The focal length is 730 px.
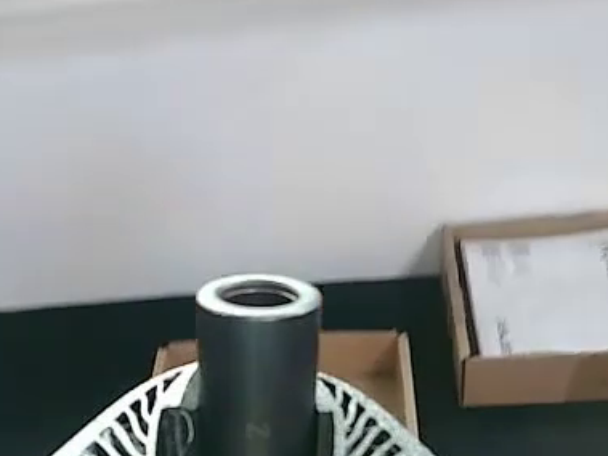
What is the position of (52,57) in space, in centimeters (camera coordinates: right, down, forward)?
(-13.4, -9.1, 39.1)

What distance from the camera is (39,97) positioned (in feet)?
1.34

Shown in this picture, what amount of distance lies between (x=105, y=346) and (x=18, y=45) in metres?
0.21

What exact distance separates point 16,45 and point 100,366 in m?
0.21

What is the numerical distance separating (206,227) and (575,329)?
0.23 metres

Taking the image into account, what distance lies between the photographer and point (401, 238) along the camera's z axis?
19.08 inches

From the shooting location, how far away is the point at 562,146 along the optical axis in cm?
43.5

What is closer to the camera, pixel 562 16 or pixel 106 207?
pixel 562 16

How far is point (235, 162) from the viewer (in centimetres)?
44.2

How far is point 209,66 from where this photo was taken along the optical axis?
396 millimetres

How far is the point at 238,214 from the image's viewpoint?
1.546 ft

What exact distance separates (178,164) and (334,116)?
0.325 ft

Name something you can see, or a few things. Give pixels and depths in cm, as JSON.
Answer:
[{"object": "dark sleeve", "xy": [259, 342], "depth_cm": 11.0}]

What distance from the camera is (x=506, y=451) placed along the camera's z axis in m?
0.41

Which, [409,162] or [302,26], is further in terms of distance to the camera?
[409,162]

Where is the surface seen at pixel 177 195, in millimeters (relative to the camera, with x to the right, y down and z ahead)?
(-80, -21, 461)

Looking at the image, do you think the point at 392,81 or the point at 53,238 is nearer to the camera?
the point at 392,81

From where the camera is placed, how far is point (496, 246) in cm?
46.9
